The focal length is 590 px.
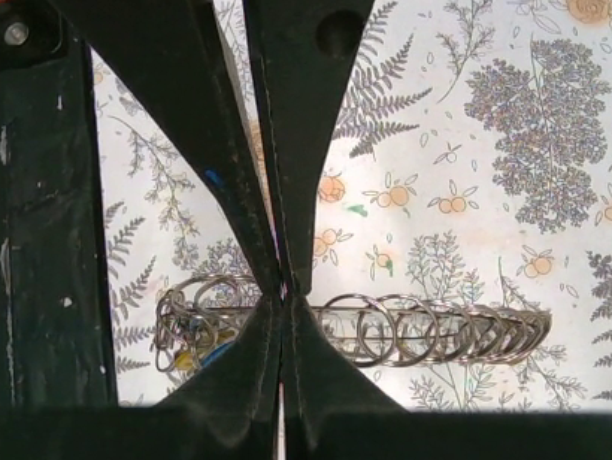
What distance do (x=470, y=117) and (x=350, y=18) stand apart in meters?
0.309

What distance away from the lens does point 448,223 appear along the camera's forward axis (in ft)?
1.197

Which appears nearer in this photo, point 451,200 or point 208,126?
point 208,126

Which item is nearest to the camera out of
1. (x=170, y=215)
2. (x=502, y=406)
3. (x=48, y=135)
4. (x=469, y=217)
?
(x=502, y=406)

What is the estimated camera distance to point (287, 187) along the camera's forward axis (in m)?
0.123

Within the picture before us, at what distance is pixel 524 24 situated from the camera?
39.5 centimetres

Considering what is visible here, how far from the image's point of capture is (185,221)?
15.20 inches

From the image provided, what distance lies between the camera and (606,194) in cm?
35.8

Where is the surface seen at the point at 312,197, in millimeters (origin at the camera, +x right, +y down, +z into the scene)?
(1, -7, 128)

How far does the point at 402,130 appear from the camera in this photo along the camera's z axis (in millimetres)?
385

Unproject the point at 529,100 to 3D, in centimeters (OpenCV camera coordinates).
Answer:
(14.3, -8.3, 38.0)

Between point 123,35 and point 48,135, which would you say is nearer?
point 123,35

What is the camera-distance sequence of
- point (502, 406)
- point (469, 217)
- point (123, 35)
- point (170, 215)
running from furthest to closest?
point (170, 215) > point (469, 217) > point (502, 406) > point (123, 35)

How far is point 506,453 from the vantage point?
0.109ft

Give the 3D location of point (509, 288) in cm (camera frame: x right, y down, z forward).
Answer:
(12.0, 3.5, 35.0)

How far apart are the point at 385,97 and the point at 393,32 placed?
0.050m

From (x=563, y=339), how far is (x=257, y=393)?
301 mm

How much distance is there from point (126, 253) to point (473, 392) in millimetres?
233

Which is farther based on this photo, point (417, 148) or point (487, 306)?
point (417, 148)

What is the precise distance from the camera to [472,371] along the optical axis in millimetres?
340

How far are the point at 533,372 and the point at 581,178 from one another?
122mm

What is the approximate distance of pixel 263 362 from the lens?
0.317 feet

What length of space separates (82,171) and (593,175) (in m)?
0.336
